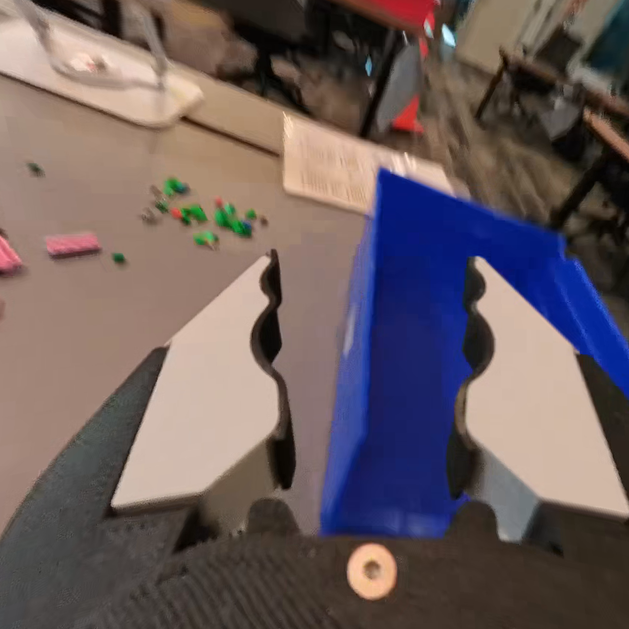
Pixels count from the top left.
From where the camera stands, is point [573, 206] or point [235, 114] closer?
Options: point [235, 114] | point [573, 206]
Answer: point [235, 114]
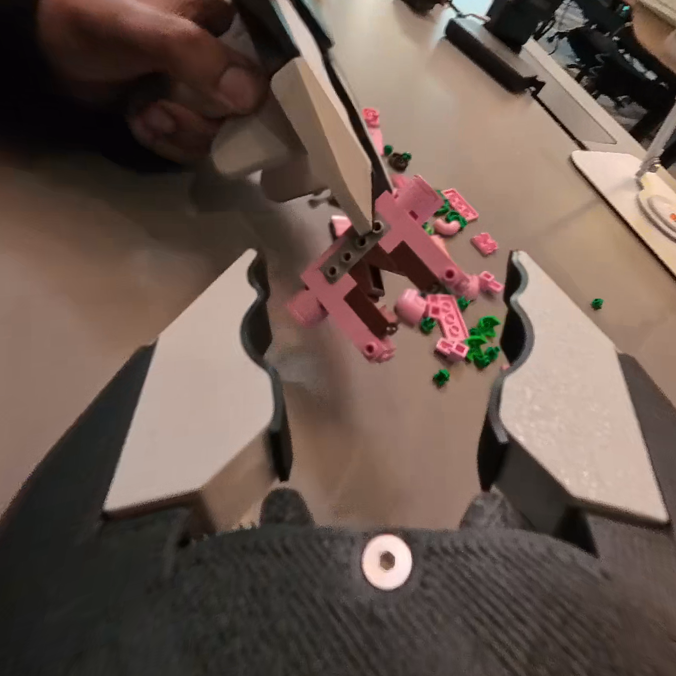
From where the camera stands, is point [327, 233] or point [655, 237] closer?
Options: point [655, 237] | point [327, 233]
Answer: point [327, 233]
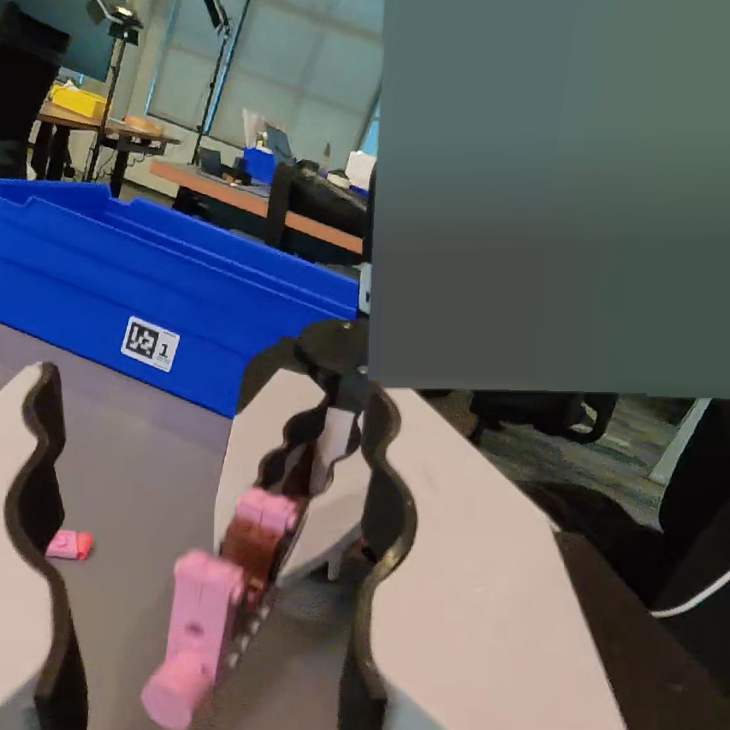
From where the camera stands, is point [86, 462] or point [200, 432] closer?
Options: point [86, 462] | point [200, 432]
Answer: point [86, 462]
